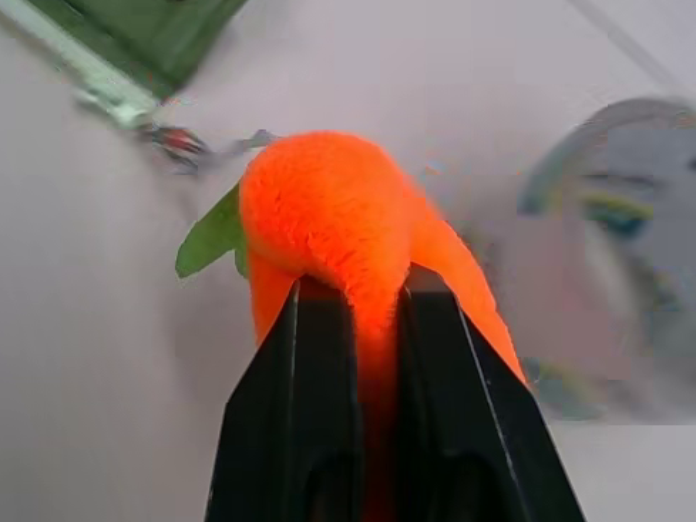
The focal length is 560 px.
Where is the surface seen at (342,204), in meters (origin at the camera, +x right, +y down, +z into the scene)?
(-0.001, -0.009, 0.084)

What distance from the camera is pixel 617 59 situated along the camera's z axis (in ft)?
0.86

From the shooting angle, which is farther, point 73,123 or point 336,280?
point 73,123

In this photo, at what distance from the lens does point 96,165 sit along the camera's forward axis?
169 mm

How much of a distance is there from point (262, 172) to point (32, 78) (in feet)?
0.41

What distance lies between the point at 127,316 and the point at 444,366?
0.12m

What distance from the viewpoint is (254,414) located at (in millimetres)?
63

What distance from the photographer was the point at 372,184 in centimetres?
8.8

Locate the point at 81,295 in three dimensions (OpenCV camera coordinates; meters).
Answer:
(-0.076, 0.010, 0.157)

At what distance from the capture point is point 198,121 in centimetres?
18.2

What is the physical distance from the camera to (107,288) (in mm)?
159

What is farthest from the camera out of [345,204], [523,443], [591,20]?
[591,20]

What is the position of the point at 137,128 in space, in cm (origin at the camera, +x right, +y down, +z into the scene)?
(-6.7, -4.2, 17.6)

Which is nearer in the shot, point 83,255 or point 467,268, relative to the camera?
point 467,268

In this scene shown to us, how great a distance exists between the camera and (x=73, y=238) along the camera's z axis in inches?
6.36

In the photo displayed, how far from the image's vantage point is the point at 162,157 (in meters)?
0.17

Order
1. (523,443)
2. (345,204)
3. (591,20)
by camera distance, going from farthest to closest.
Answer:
(591,20)
(345,204)
(523,443)

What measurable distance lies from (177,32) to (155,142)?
0.04m

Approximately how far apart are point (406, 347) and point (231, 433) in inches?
0.91

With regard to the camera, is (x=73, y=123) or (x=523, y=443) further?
(x=73, y=123)

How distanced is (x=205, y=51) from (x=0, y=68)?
0.212ft

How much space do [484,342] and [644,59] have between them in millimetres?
257

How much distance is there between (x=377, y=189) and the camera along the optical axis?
0.288ft
